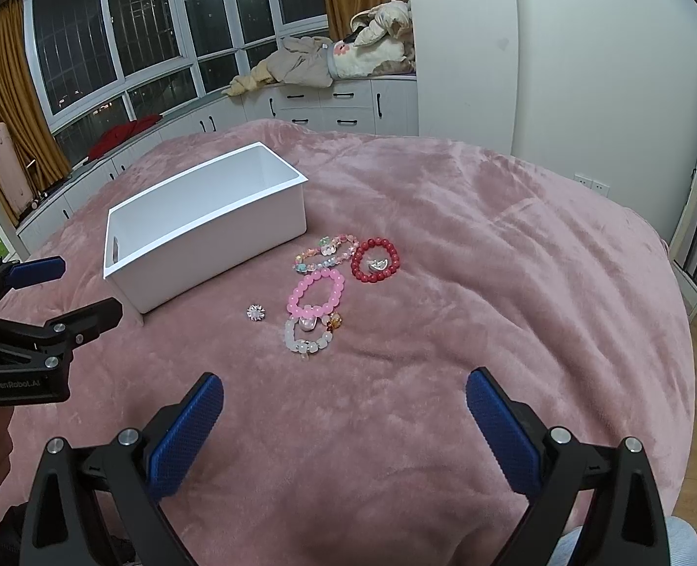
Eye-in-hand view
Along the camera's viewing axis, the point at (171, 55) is 163.6cm out.
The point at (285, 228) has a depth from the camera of 41.7cm.
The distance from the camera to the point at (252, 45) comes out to 203.9cm.
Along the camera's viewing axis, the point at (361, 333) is 30.4cm out.
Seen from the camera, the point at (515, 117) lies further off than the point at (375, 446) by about 63.6cm.
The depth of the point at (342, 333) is 30.9cm.
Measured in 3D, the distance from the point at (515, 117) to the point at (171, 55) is 258.5cm.
